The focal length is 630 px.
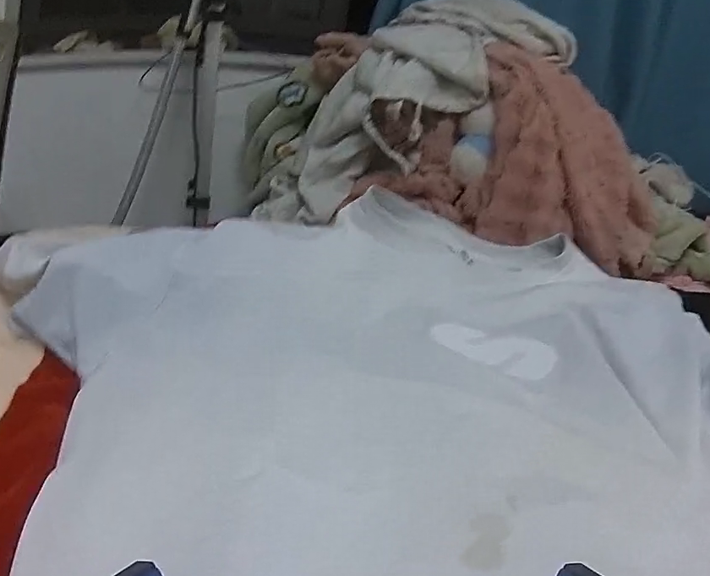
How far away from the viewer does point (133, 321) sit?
0.387 m

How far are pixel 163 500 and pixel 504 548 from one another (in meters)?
0.155

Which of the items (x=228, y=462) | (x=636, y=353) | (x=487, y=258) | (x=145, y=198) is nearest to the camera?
(x=228, y=462)

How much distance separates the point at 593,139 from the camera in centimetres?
118.6

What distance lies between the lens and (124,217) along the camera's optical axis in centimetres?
137.0

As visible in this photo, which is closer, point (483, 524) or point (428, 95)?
point (483, 524)

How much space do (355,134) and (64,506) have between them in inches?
41.36

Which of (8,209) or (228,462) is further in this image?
(8,209)

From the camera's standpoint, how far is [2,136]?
1157 millimetres

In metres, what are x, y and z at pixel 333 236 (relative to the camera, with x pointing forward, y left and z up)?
(0.570, 0.019, 0.047)

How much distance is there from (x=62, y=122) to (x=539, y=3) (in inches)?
51.86

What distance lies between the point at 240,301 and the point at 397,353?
0.390ft

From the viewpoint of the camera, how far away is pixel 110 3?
158.4cm

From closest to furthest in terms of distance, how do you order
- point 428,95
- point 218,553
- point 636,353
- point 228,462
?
point 218,553 < point 228,462 < point 636,353 < point 428,95

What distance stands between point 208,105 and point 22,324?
1048 millimetres

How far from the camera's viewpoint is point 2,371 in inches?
13.15

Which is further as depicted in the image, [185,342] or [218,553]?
[185,342]

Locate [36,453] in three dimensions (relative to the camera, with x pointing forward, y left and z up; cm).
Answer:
(27.6, 15.9, -7.6)

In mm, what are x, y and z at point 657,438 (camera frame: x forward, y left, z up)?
(359, -194, -89)

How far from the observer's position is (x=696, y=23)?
1599 millimetres

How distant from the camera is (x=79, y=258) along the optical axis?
402 mm

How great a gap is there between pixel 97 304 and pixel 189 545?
0.196 m

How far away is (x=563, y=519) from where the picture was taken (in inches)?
10.89
